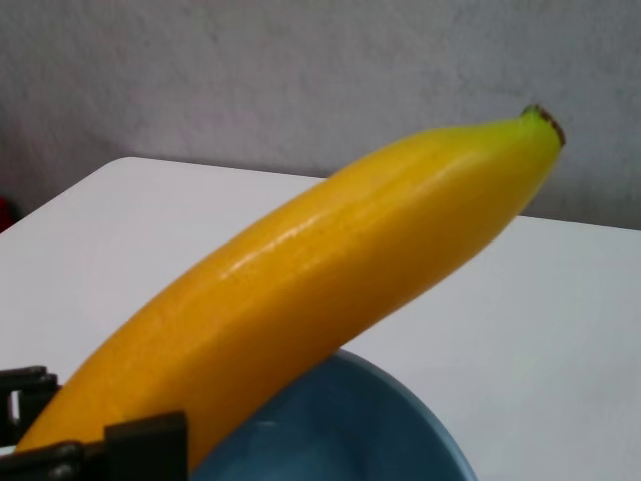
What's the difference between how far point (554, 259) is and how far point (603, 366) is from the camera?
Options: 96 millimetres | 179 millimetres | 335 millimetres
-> 96 millimetres
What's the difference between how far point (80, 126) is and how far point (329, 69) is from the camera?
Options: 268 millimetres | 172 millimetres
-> 268 millimetres
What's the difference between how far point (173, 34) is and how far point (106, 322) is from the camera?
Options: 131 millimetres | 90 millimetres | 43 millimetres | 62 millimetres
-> 131 millimetres
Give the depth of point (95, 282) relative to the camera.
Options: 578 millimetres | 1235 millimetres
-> 578 millimetres
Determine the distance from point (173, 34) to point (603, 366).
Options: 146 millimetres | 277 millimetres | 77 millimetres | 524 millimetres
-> 524 millimetres
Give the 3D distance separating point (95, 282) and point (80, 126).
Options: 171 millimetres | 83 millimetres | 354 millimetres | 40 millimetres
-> 354 millimetres
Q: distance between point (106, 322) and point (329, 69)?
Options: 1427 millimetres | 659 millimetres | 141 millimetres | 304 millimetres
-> 304 millimetres
